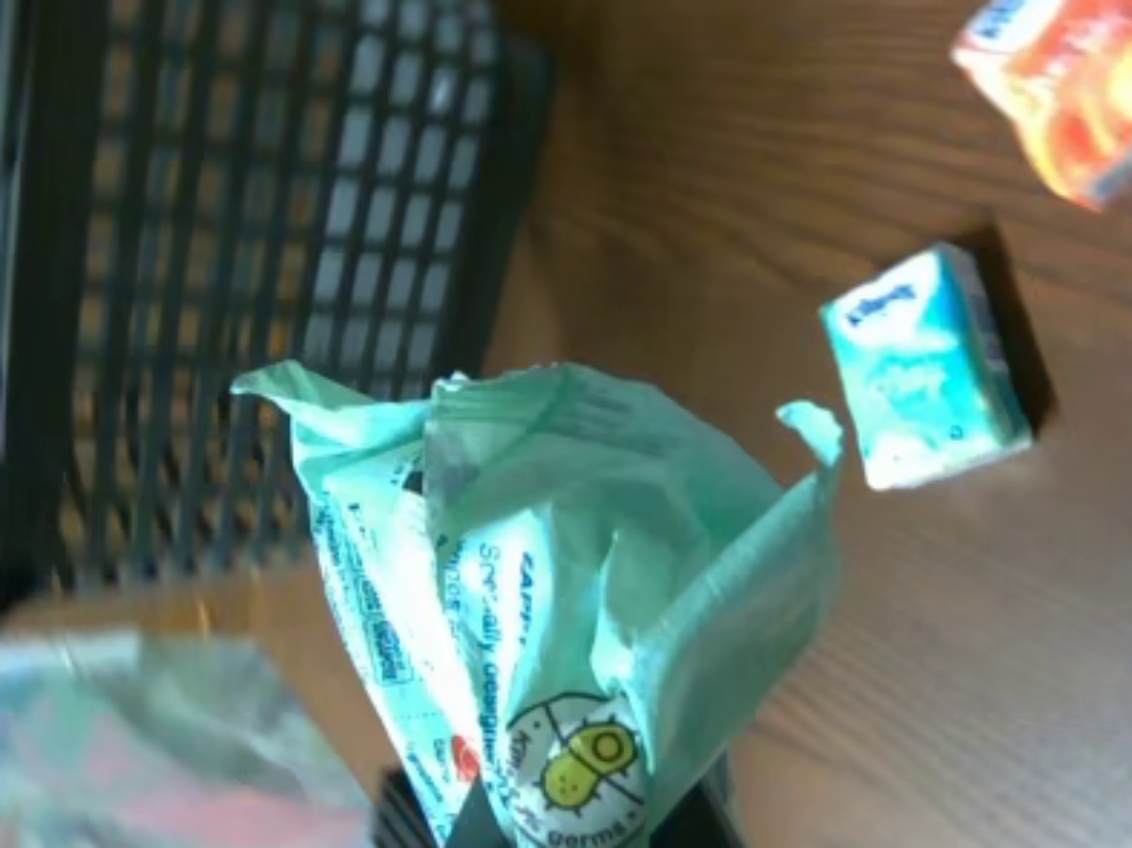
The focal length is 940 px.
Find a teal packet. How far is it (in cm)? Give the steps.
Location: (932, 403)
Edge pixels: (886, 272), (955, 473)
Size in pixels = sqrt((955 - 886)^2 + (473 - 272)^2) = 213 px
True size ≈ 7.5 cm
Depth = focal length * true size / size in pixels = 940 * 7.5 / 213 = 33.1 cm
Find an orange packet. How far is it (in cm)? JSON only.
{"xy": [1098, 58], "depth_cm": 27.0}
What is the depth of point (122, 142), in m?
0.407
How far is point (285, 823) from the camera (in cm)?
107.8
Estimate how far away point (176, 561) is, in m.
0.520
